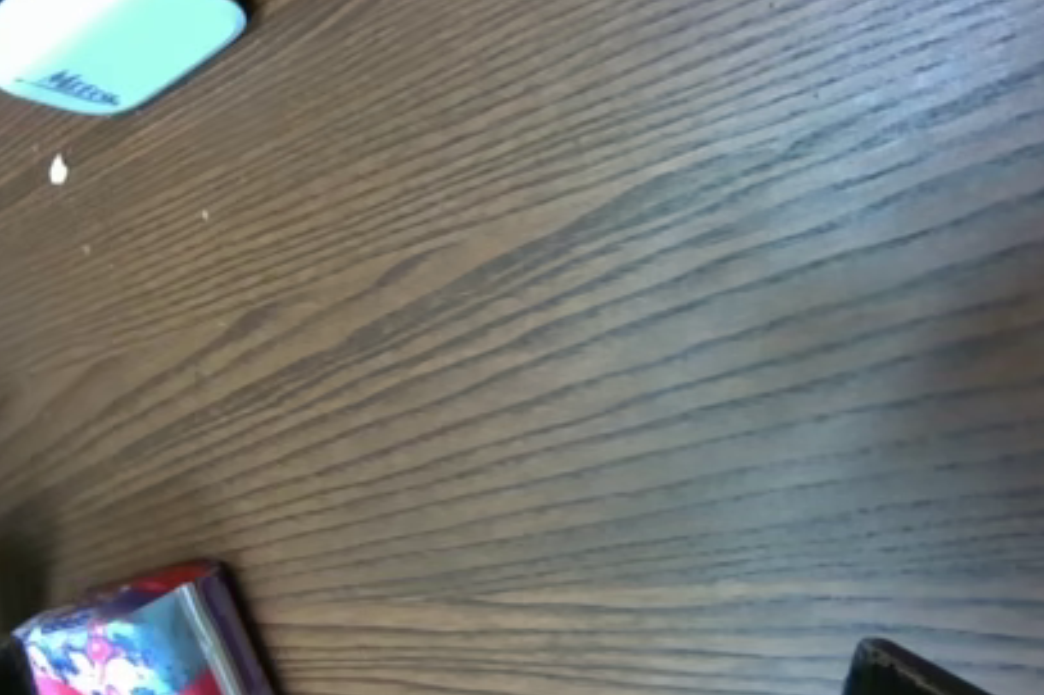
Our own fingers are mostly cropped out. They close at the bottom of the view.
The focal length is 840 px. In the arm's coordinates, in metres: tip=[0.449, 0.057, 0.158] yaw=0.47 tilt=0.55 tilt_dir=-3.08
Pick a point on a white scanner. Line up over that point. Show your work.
White scanner: at (85, 6)
Where the gripper would land: (724, 392)
Error right in the picture ≈ -0.191 m
Error up in the picture ≈ 0.113 m
Picture right, in the arm's axes = (cos(yaw), sin(yaw)) = (cos(0.47), sin(0.47)) = (0.892, 0.453)
Picture up, in the arm's axes = (-sin(yaw), cos(yaw)) = (-0.453, 0.892)
Move = error right × picture right + error up × picture up = -0.191 × (0.892, 0.453) + 0.113 × (-0.453, 0.892) = (-0.222, 0.014) m
New position = tip + move = (0.449, 0.057) + (-0.222, 0.014) = (0.227, 0.071) m
Distance to move = √((-0.222)² + 0.014²) = 0.222 m
Lined up before moving (within 0.02 m)? 0.222 ≥ 0.02, so no
